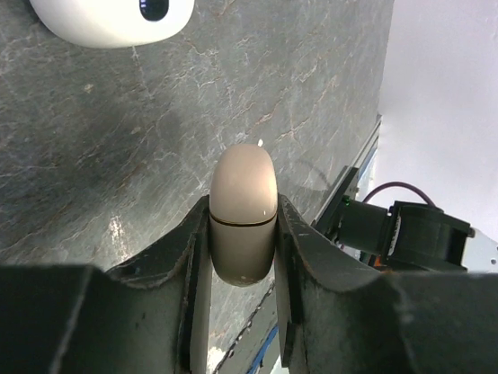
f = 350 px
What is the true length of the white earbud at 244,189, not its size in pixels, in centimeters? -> 4.8 cm
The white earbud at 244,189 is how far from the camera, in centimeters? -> 11.1 cm
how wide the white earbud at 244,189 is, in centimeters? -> 2.1 cm
